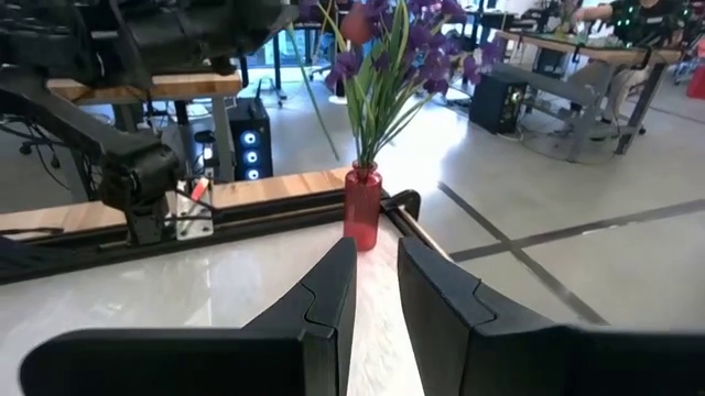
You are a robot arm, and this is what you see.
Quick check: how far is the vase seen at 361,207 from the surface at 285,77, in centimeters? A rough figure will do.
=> Just about 422 cm.
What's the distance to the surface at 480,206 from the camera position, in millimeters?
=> About 2269 mm from the camera.
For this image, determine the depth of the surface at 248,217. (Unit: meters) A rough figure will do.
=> Maybe 0.57 m.
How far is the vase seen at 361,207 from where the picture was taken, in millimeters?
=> Roughly 488 mm.
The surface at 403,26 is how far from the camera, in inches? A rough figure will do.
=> It's about 14 in away.
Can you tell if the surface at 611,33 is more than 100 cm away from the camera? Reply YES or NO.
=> YES.
